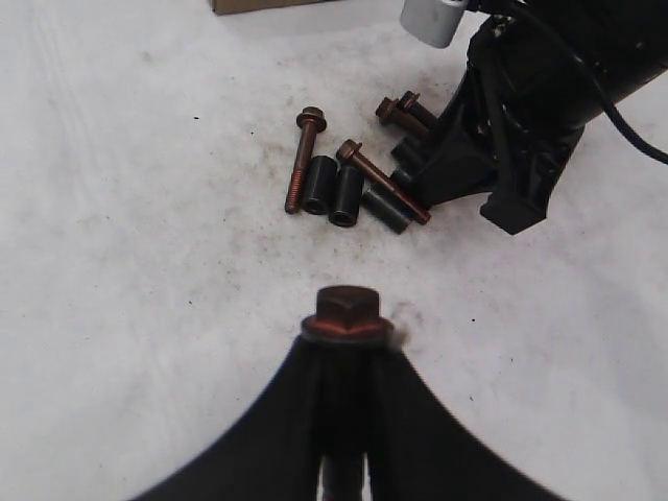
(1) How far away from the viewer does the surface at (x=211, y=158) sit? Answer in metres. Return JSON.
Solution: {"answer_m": 0.316}
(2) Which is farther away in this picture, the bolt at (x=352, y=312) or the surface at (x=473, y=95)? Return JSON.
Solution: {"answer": "surface at (x=473, y=95)"}
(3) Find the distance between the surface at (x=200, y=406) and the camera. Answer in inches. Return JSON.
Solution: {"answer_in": 9.9}
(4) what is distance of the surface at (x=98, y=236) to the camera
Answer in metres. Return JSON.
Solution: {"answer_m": 0.275}
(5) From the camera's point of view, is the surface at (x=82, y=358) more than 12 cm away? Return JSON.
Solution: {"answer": true}
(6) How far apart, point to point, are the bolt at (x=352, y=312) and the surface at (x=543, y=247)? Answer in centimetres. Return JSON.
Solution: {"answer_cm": 28.8}
